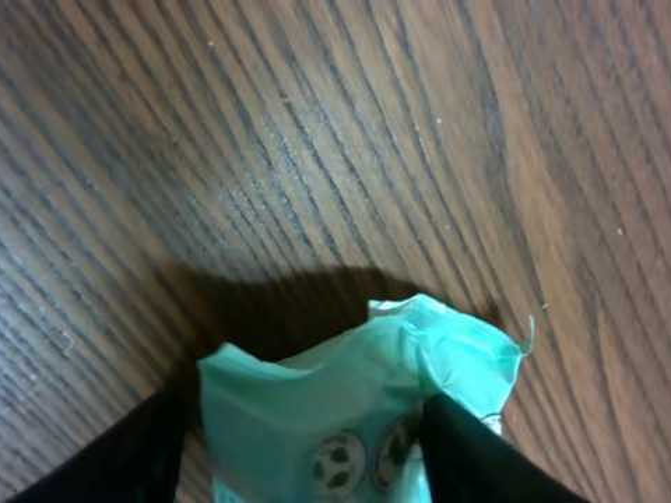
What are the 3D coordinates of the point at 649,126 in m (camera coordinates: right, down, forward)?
(0.078, -0.031, 0.117)

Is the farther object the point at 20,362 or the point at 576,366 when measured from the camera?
the point at 576,366

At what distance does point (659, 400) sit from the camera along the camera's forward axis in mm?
148

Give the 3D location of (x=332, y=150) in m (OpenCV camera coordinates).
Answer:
(-0.001, -0.021, 0.093)

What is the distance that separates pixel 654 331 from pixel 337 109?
116mm

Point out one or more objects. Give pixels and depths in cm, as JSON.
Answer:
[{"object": "mint-green packet", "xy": [348, 398], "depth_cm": 8.7}]

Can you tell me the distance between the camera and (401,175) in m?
0.099

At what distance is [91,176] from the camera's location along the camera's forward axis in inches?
3.13

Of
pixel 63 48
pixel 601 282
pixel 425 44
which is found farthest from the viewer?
pixel 601 282

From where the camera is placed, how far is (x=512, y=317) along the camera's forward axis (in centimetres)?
12.0

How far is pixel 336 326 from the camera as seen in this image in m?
0.104

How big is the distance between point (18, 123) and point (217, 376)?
57 millimetres

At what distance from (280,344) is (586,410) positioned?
97 mm

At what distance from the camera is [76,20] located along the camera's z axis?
7.3 cm

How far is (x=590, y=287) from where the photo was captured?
126 mm

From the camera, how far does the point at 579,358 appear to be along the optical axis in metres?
0.131

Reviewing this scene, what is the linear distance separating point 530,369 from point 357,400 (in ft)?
0.207

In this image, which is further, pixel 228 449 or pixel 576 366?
pixel 576 366
